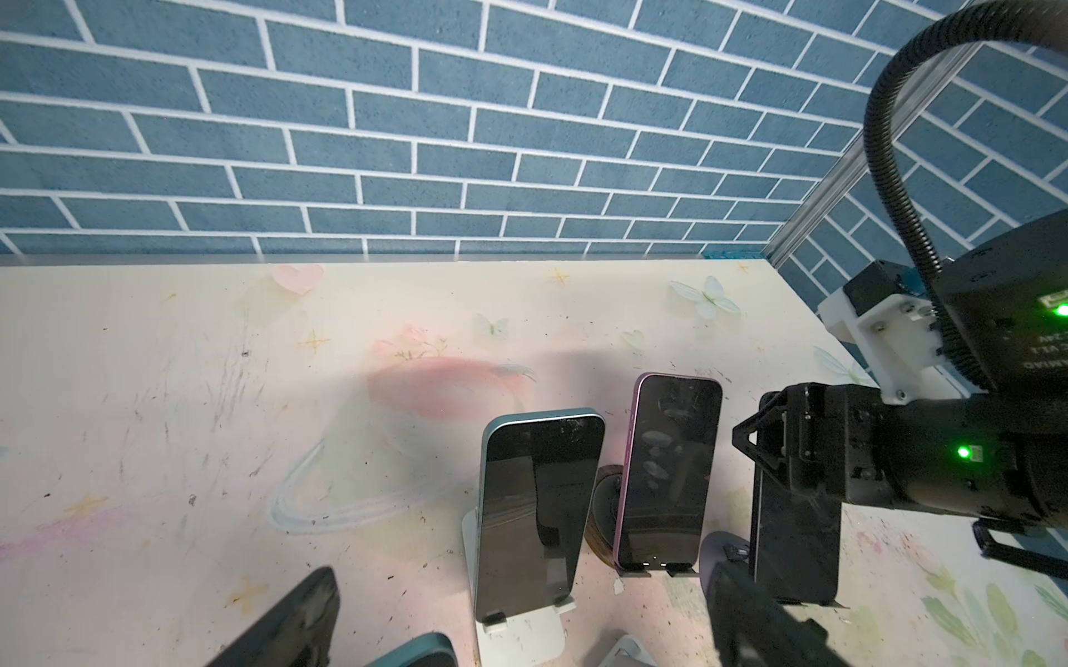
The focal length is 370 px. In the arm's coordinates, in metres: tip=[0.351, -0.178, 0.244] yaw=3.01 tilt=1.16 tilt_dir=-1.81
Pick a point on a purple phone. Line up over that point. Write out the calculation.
Purple phone: at (676, 404)
Spot straight below the gripper: (442, 642)
Error right in the image ≈ 0.145 m
Error up in the image ≈ 0.129 m
Image right, in the arm's axes = (cos(yaw), sin(yaw)) = (cos(3.01), sin(3.01)) = (-0.991, 0.131)
Image up, in the arm's axes = (-sin(yaw), cos(yaw)) = (-0.131, -0.991)
Move = error right * image right + error up * image up = 0.145 * (-0.991, 0.131) + 0.129 * (-0.131, -0.991) = (-0.161, -0.109) m
New position = tip + move = (0.351, -0.178) + (-0.161, -0.109) = (0.190, -0.287) m
Distance to move = sqrt((-0.161)^2 + (-0.109)^2) = 0.194 m
Lined up before the move (within 0.02 m)? 0.194 >= 0.02, so no
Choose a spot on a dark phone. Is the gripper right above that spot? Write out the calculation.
Dark phone: at (539, 448)
Spot straight below the gripper: (442, 642)
Error right in the image ≈ 0.029 m
Error up in the image ≈ 0.070 m
Image right, in the arm's axes = (cos(yaw), sin(yaw)) = (cos(3.01), sin(3.01)) = (-0.991, 0.131)
Image up, in the arm's axes = (-sin(yaw), cos(yaw)) = (-0.131, -0.991)
Move = error right * image right + error up * image up = 0.029 * (-0.991, 0.131) + 0.070 * (-0.131, -0.991) = (-0.038, -0.066) m
New position = tip + move = (0.351, -0.178) + (-0.038, -0.066) = (0.313, -0.244) m
Distance to move = sqrt((-0.038)^2 + (-0.066)^2) = 0.076 m
Lined up (within 0.02 m)? 0.076 >= 0.02, so no
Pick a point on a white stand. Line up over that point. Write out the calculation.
White stand: at (520, 642)
Spot straight below the gripper: (442, 642)
Error right in the image ≈ 0.056 m
Error up in the image ≈ 0.000 m
Image right, in the arm's axes = (cos(yaw), sin(yaw)) = (cos(3.01), sin(3.01)) = (-0.991, 0.131)
Image up, in the arm's axes = (-sin(yaw), cos(yaw)) = (-0.131, -0.991)
Move = error right * image right + error up * image up = 0.056 * (-0.991, 0.131) + 0.000 * (-0.131, -0.991) = (-0.055, 0.007) m
New position = tip + move = (0.351, -0.178) + (-0.055, 0.007) = (0.296, -0.171) m
Distance to move = sqrt((-0.055)^2 + 0.007^2) = 0.055 m
Lined up before the move (within 0.02 m)? 0.055 >= 0.02, so no
